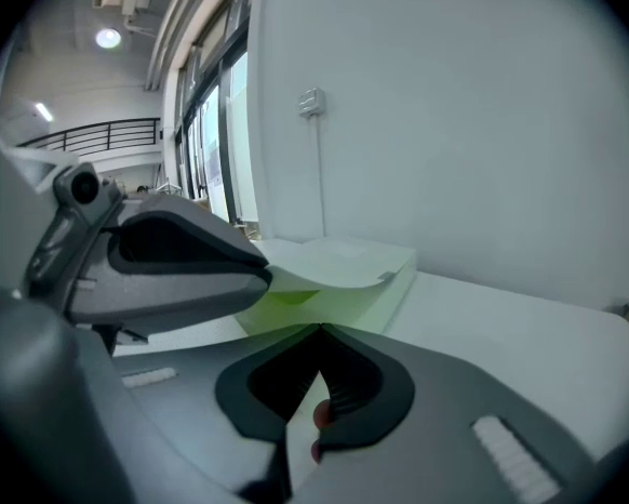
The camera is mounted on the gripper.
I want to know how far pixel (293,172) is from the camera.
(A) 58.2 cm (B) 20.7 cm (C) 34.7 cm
A

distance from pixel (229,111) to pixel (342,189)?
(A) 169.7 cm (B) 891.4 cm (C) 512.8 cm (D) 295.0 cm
A

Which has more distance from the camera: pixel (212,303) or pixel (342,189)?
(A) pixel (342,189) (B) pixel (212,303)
A

